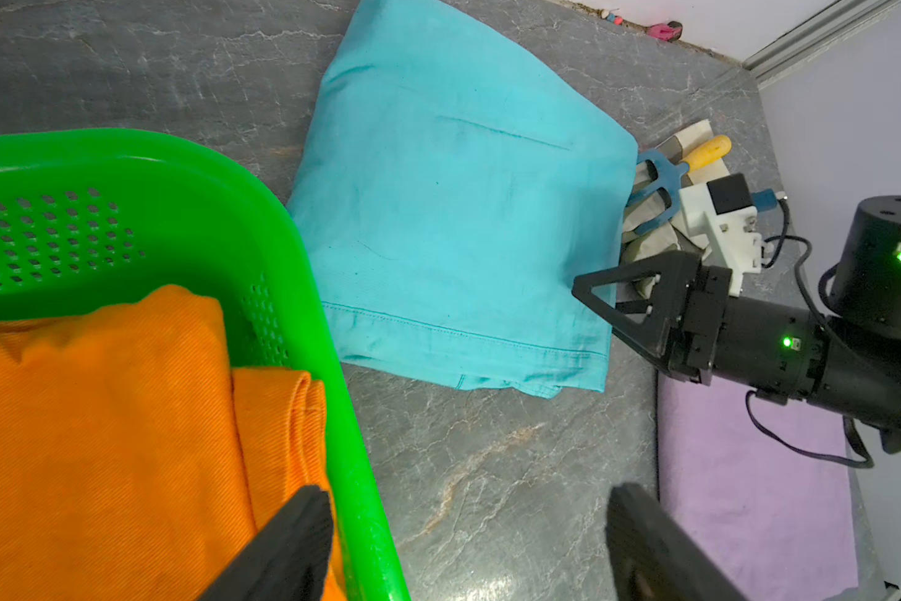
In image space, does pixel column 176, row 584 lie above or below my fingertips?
below
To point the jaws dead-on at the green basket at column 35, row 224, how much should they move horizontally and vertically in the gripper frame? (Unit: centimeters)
left by 17.7 and up by 2.6
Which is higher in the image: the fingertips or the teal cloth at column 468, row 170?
the teal cloth at column 468, row 170
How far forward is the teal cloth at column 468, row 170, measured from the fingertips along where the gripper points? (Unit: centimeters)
25.5
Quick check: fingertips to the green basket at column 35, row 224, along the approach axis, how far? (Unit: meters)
0.100
